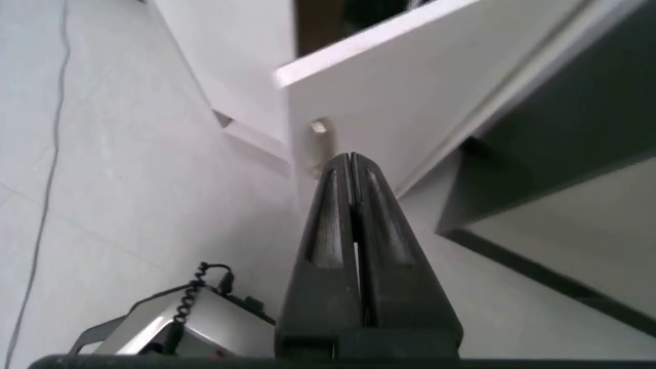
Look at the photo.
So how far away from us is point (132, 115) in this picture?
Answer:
113 cm
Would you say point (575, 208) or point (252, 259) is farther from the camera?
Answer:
point (252, 259)
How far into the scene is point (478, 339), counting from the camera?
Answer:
99 cm
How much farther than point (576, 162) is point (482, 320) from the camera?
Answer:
52 cm
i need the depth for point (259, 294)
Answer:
103 cm
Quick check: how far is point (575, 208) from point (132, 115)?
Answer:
124 cm
